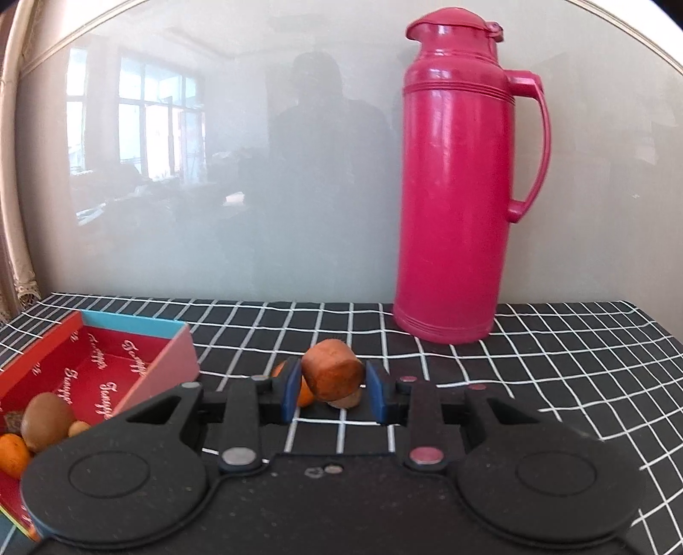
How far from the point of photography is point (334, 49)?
13.30 inches

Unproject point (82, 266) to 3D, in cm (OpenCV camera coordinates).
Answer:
(-51.5, -4.7, 49.3)

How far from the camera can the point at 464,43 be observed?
0.774ft

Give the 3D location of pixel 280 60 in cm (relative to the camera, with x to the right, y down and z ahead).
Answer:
(-7.6, -31.3, 34.8)

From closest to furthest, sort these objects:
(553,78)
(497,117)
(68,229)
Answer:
(497,117) → (553,78) → (68,229)

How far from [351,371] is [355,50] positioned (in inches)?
16.22

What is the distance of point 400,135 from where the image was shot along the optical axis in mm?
380

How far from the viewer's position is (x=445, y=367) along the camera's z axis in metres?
0.303

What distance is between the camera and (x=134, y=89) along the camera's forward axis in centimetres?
36.5

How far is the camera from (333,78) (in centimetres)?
35.6

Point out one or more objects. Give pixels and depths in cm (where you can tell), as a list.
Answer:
- small orange-brown fruit [332, 375]: 12.2 cm
- brownish fruit [346, 401]
- tall pink thermos [460, 191]: 29.0 cm
- red box [171, 362]: 23.9 cm
- kiwi [45, 419]

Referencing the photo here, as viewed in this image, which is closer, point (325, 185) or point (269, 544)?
point (269, 544)

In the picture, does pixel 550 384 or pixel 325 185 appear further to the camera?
pixel 325 185

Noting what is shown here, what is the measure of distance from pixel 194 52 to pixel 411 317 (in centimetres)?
49.1

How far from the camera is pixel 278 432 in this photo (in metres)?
0.232

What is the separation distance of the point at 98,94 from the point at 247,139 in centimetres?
33.1

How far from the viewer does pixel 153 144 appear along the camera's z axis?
1.323 ft

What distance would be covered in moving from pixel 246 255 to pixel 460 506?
17.97 inches
